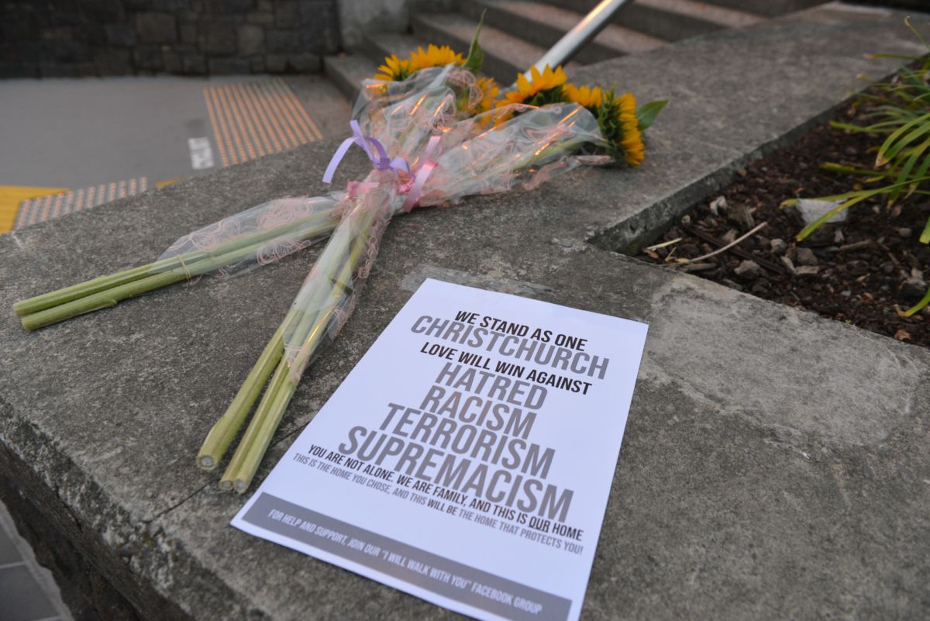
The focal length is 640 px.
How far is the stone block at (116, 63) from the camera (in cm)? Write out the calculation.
Edges: (95, 62), (131, 62)
Actual size: about 23.9 cm
Apparent size = 131 - 95 = 36 px
Depth = focal length * actual size / apparent size = 640 * 23.9 / 36 = 424.9 cm
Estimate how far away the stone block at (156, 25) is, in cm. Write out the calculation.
Edges: (135, 27), (176, 27)
Actual size: about 26.1 cm
Apparent size = 176 - 135 = 41 px
Depth = focal length * actual size / apparent size = 640 * 26.1 / 41 = 407.4 cm
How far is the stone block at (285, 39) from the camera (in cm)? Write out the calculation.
Edges: (265, 40), (304, 40)
Actual size: about 25.9 cm
Apparent size = 304 - 265 = 39 px
Depth = focal length * actual size / apparent size = 640 * 25.9 / 39 = 425.0 cm
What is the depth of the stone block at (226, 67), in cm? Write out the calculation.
Edges: (208, 68), (250, 66)
Actual size: about 28.5 cm
Apparent size = sqrt((250 - 208)^2 + (68 - 66)^2) = 42 px
Depth = focal length * actual size / apparent size = 640 * 28.5 / 42 = 434.3 cm
